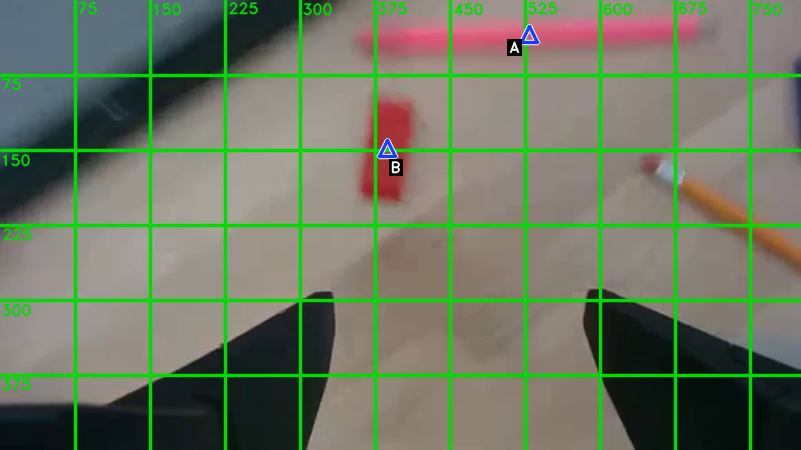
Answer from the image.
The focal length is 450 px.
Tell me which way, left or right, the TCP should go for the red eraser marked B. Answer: left
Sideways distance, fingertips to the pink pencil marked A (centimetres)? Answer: 4.3 right
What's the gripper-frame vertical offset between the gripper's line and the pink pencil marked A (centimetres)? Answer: 7.4 up
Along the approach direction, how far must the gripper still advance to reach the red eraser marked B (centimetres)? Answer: 12.1
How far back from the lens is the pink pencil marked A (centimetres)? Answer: 22.3
